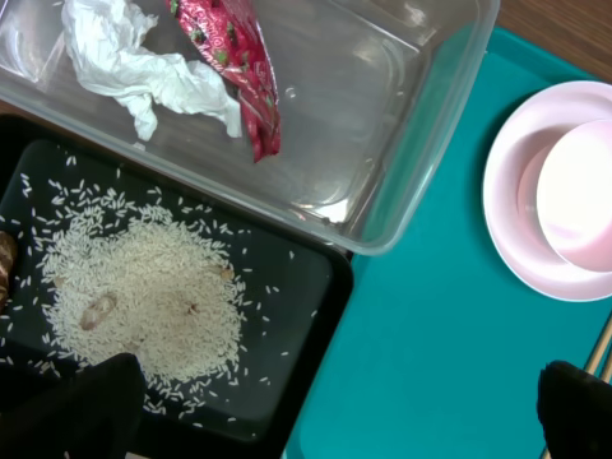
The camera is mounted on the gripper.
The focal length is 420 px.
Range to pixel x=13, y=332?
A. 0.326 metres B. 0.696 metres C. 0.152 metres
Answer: A
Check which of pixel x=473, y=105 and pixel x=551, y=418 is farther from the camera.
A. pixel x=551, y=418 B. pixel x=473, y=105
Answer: B
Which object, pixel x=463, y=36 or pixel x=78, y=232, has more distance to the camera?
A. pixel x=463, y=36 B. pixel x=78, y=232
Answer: B
